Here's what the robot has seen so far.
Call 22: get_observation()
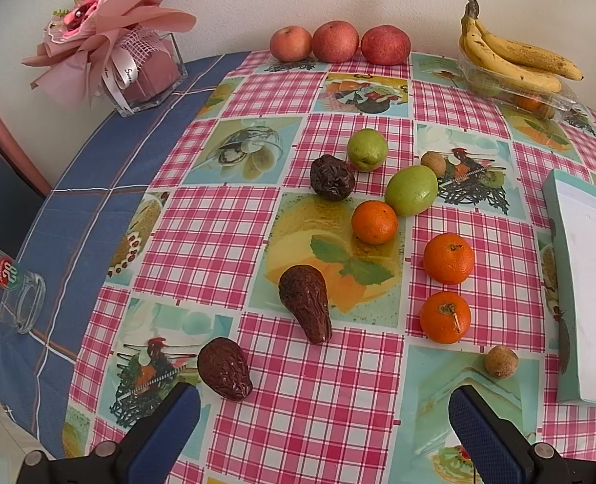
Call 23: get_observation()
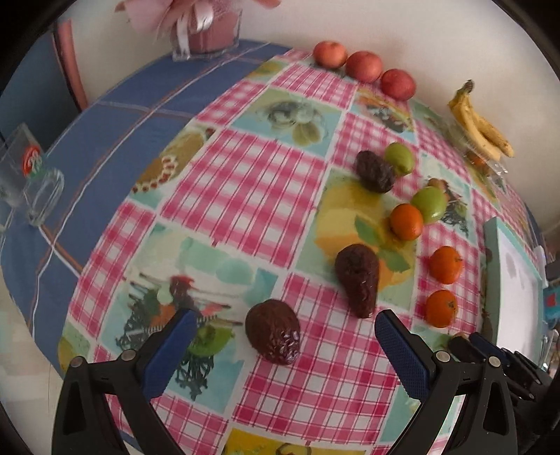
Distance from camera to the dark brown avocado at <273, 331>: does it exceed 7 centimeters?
Yes.

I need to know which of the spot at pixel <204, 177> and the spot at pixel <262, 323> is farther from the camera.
The spot at pixel <204, 177>.

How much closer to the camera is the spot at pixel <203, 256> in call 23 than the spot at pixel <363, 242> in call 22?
8.3 centimeters.

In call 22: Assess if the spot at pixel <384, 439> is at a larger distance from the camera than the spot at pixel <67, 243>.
No.

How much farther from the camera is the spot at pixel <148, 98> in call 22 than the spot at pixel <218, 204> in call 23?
27.3 centimeters.

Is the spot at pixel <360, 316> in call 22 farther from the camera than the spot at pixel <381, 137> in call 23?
No.

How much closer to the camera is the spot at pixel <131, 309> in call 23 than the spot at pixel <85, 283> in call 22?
14.3 centimeters.

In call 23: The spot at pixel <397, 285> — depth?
Around 17.3 centimeters.

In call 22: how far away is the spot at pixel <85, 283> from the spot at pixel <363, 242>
Around 29.6 centimeters.

